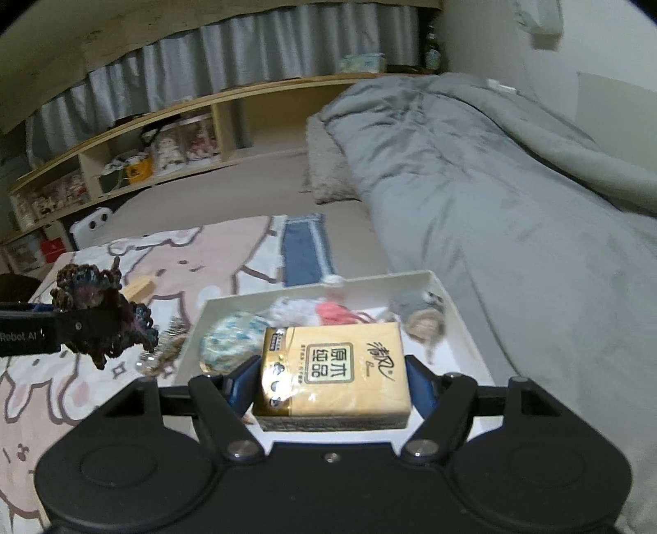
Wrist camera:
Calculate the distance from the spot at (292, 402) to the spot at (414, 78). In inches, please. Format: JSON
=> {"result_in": 40.0}
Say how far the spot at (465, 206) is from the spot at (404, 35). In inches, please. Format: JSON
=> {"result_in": 49.2}
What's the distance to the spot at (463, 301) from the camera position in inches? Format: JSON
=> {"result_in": 13.5}
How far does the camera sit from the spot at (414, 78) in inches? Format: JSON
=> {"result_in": 31.3}
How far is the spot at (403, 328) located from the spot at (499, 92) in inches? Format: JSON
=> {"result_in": 27.4}
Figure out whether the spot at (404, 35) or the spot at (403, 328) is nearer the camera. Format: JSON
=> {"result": "spot at (403, 328)"}
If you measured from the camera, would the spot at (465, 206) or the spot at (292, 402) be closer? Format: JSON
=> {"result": "spot at (292, 402)"}
